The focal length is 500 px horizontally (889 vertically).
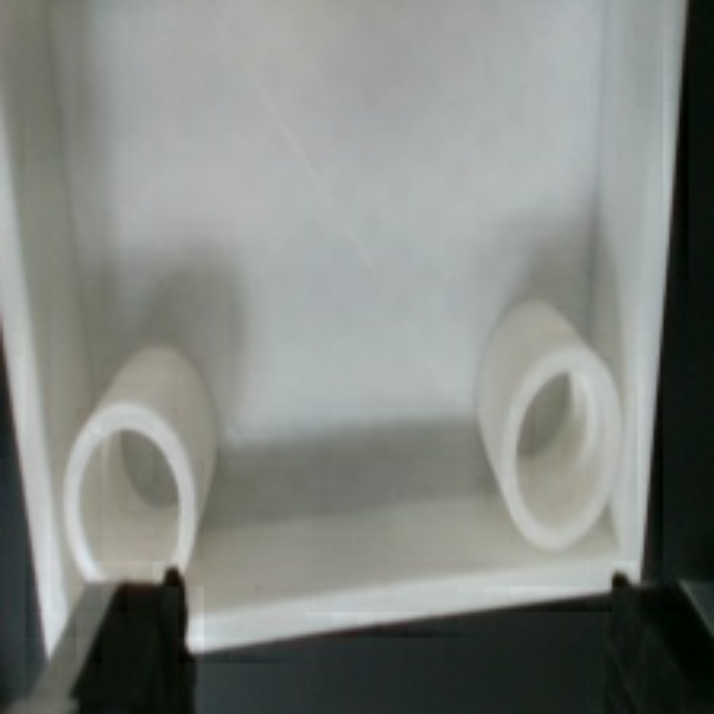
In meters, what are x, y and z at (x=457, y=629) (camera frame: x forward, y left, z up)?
(0.178, -0.034, -0.055)

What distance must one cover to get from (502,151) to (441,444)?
0.179ft

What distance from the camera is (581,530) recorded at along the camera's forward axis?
0.143m

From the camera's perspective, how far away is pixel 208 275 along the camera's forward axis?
148mm

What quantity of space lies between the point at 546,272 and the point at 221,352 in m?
0.101

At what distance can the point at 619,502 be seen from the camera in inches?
5.75

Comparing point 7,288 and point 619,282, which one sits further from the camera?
point 619,282

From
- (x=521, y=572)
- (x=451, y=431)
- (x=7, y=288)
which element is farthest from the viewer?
(x=451, y=431)

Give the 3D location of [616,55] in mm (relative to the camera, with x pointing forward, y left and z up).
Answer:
(144, -72, 47)

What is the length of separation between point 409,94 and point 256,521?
8.8cm

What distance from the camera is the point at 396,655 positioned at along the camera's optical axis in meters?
0.177

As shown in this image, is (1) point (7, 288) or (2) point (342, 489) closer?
(1) point (7, 288)

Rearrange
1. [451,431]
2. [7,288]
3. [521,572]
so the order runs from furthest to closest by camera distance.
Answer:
[451,431] → [521,572] → [7,288]

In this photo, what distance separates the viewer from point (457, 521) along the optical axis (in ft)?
0.517

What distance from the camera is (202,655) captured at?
0.554 feet

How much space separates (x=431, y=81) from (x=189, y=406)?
86mm

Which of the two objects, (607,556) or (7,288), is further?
(607,556)

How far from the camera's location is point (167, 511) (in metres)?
0.155

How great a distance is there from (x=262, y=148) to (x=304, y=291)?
1.03 inches

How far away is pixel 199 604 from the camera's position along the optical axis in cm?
13.9

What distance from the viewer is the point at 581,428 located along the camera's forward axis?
15.3 centimetres

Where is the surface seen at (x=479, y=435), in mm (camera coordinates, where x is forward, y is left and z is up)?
(163, -38, -15)

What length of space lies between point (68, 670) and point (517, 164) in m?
0.132
